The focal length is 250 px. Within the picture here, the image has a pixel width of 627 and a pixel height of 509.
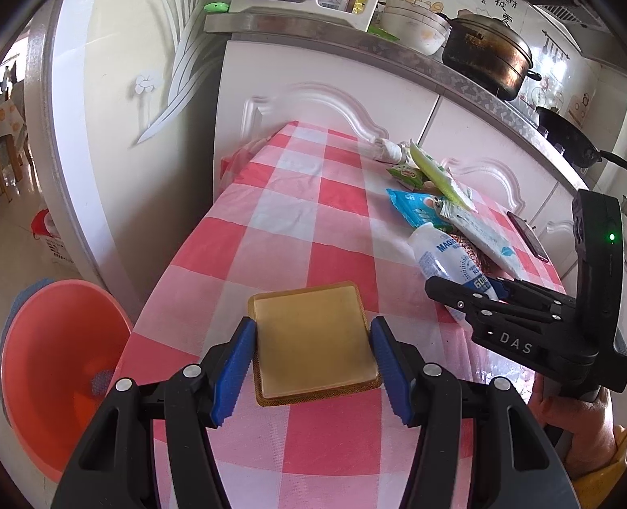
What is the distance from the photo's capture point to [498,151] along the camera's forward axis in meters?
0.389

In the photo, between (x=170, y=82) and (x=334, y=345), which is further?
(x=170, y=82)

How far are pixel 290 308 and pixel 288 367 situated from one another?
31mm

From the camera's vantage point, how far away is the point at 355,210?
0.844ft

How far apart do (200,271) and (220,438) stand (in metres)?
0.111

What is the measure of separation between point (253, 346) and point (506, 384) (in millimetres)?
109

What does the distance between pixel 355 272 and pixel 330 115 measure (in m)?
0.345

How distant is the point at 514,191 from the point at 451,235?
16.53 inches

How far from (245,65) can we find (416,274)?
0.446 meters

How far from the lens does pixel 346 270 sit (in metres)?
0.196

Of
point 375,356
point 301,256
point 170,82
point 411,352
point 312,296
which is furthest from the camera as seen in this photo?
point 170,82

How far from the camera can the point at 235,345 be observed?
9.2cm

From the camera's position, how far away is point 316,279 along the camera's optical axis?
183mm

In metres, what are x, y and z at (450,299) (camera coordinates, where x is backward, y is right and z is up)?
(-0.157, 0.098, -0.032)

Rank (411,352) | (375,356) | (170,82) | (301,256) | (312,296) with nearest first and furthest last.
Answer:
1. (411,352)
2. (375,356)
3. (312,296)
4. (301,256)
5. (170,82)

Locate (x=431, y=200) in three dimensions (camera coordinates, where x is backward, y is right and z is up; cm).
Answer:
(-27.8, 14.6, 6.8)

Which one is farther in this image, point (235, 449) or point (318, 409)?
point (318, 409)

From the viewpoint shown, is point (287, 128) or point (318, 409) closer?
point (318, 409)

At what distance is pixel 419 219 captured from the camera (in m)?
0.245

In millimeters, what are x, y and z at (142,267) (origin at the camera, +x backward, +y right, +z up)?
(-458, -381, -26)

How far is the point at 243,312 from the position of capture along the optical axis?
0.496ft

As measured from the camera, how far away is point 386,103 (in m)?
0.378

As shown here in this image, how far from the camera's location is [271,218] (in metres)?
0.217
